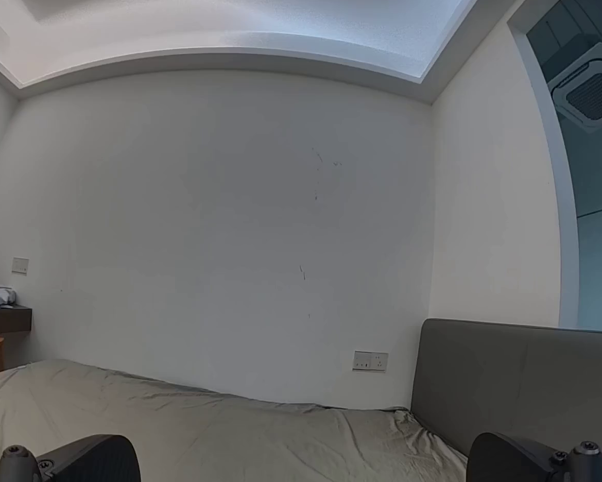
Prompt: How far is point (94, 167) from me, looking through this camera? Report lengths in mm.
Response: 1469 mm.

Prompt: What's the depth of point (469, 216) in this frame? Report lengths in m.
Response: 1.188 m.

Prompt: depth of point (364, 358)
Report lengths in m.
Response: 1.343 m.

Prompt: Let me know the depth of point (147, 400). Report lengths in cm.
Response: 99.8 cm.

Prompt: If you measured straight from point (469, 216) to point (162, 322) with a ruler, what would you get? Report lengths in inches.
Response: 61.1 in.

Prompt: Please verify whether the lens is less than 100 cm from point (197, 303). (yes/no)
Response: No.

